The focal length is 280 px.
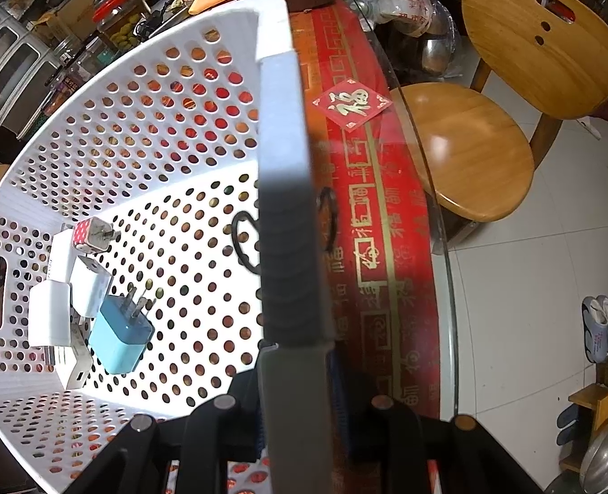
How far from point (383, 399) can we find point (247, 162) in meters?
0.179

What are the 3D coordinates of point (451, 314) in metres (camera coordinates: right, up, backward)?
(0.096, -0.041, -0.156)

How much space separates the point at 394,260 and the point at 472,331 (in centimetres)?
87.7

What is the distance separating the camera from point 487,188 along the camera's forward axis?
21.08 inches

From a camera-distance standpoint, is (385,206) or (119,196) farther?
(119,196)

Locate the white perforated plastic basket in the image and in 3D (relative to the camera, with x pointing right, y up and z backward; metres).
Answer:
[134, 118], at (-0.110, 0.089, -0.144)

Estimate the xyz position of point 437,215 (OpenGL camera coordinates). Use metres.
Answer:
(0.092, 0.024, -0.176)

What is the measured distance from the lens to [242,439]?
0.197 ft

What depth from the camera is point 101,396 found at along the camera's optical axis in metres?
0.173

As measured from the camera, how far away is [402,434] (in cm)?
5.8

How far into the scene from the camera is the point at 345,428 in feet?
0.218

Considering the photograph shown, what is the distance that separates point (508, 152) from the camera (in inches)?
21.58

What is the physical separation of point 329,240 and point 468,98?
769 mm

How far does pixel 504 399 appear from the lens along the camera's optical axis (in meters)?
0.698

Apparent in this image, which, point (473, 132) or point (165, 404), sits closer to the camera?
point (165, 404)

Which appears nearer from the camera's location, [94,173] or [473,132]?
[94,173]

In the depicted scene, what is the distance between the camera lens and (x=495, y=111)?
588 mm

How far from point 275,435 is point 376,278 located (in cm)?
14.1
